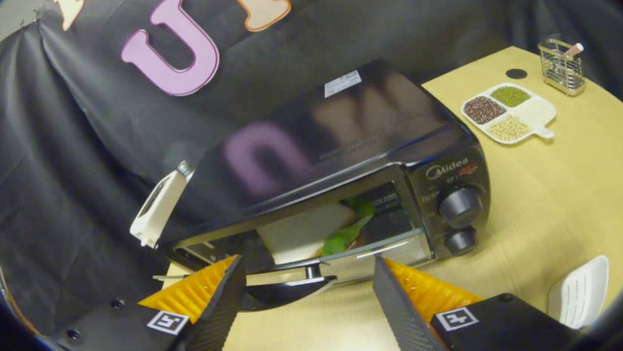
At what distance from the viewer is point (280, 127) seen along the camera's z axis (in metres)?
0.277

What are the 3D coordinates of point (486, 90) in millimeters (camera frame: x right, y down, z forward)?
(372, -200, 399)

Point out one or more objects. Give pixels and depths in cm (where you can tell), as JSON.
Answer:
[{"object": "food", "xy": [345, 234], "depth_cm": 23.8}, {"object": "wooden table", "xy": [579, 214]}, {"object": "dark handle", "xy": [285, 285]}, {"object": "small wire rack", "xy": [562, 65]}, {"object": "toaster oven", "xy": [345, 185], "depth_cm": 15.3}]

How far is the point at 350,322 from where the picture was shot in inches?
10.05

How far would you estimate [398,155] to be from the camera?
0.475 ft

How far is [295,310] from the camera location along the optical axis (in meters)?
0.305

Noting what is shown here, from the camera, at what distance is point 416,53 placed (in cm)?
50.2

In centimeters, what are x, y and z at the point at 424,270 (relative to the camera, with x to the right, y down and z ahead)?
(13.9, 13.7, 26.4)

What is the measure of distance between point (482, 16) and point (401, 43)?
27.3 centimetres

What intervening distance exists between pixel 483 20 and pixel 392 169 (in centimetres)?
66.3

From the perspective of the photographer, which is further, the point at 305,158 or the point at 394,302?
the point at 305,158

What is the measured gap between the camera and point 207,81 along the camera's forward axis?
58.6 cm

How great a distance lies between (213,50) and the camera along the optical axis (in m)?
0.516

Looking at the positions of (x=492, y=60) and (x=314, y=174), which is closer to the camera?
(x=314, y=174)

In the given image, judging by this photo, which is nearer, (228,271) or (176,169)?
(228,271)

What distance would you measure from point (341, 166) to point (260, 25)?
1.678 ft

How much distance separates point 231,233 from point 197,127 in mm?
623

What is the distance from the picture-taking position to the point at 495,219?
253 millimetres
